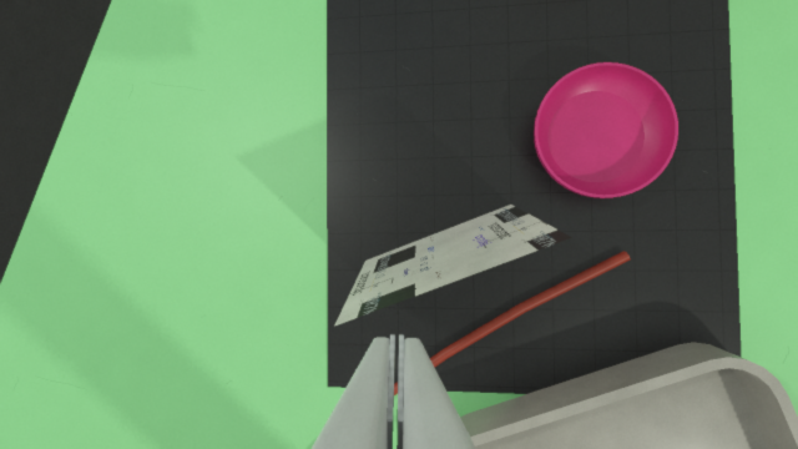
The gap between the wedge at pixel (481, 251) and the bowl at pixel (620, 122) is 3.0 centimeters.
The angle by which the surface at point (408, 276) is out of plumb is 12 deg.
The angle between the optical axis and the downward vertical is 7 deg.
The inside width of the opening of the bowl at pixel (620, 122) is 8.4 centimeters.
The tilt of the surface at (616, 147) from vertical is 90 deg.
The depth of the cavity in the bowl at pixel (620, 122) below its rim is 1.8 centimeters.
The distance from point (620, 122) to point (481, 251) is 15.4 centimeters.
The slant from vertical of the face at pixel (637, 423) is 90 deg.
